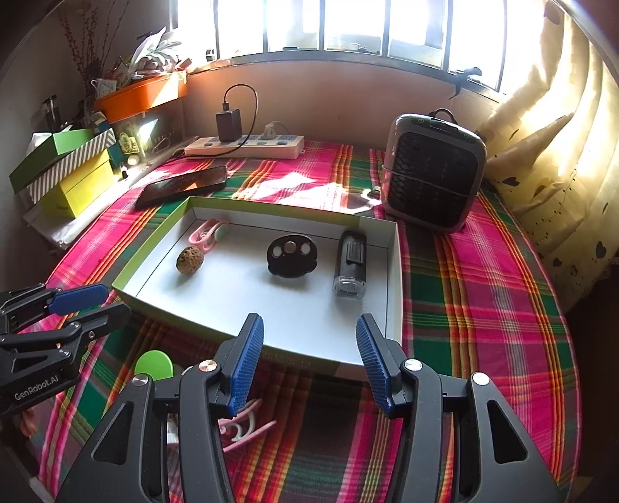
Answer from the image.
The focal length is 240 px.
(1) Point column 169, row 128 is it farther from camera than point column 467, row 292? Answer yes or no.
Solution: yes
(2) How far is point column 161, row 203 from me, looking through this camera (cm)?
Solution: 31.4
(3) what is distance of point column 291, row 267 to the camera
Report lengths in cm.
Solution: 21.0
(4) Please compute the straight-line distance between point column 169, row 128 and point column 419, row 216. Report lengths in cm.
Solution: 63.3
(5) Is point column 216, row 401 at less than 4.3 cm from the camera? Answer yes or no.
Solution: no
